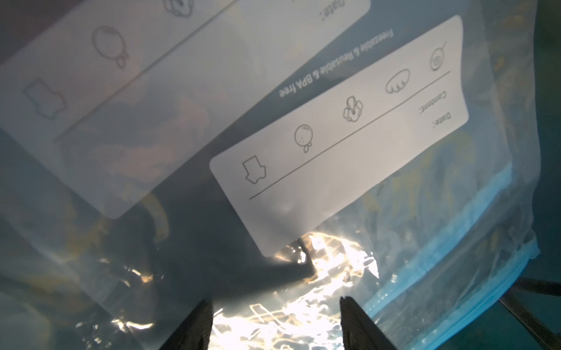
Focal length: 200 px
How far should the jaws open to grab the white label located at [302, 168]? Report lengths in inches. The true width of the white label located at [302, 168] is 2 in.
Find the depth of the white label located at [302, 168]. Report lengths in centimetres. The z-distance from the camera to the white label located at [302, 168] is 9 cm.
